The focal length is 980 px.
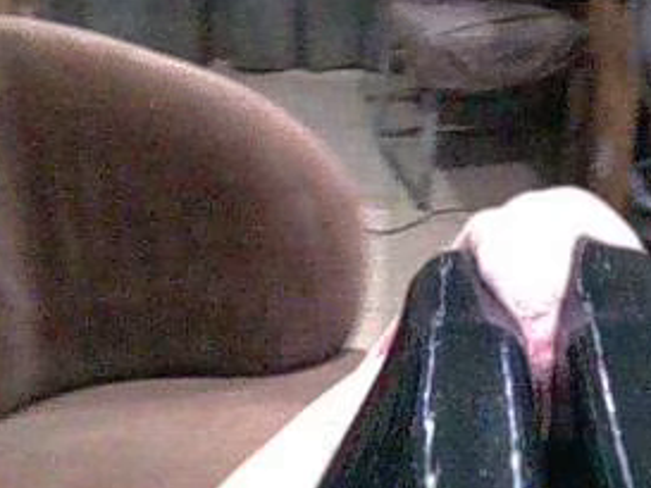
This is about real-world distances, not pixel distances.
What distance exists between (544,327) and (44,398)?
2.977 ft

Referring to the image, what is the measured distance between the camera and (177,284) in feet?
3.02

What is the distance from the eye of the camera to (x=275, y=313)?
928 mm

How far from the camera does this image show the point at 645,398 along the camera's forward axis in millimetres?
67

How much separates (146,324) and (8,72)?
10.23 inches

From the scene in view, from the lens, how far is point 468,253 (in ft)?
0.28

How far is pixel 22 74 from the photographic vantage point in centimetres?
90.9

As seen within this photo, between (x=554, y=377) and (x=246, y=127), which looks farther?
(x=246, y=127)

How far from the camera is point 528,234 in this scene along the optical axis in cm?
9.0

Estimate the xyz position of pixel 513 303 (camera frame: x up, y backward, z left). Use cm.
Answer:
(-0.5, -7.9, -1.6)

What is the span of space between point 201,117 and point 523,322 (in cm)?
84.9

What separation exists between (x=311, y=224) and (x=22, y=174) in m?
0.26

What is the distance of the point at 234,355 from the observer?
94.6cm

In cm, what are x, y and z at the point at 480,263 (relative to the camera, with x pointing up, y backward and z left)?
(-0.2, -8.4, -1.3)

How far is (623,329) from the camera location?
0.07m

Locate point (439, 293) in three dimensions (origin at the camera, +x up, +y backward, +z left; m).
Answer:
(-0.004, -0.081, -0.010)

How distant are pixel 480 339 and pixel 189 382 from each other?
901mm

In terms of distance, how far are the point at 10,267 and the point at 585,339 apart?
0.87 meters

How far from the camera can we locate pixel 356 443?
70mm
